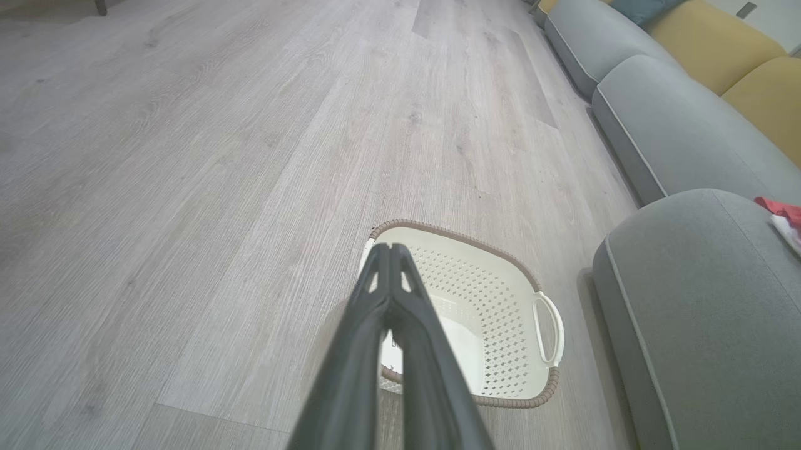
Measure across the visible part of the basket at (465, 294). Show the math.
Physical size ≈ 31.4 cm
Endpoints: (400, 220), (552, 393)
Apparent size = √((552 - 400)² + (393 - 220)²) = 230 px
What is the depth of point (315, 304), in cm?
51.9
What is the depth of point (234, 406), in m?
0.40
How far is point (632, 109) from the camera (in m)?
1.34
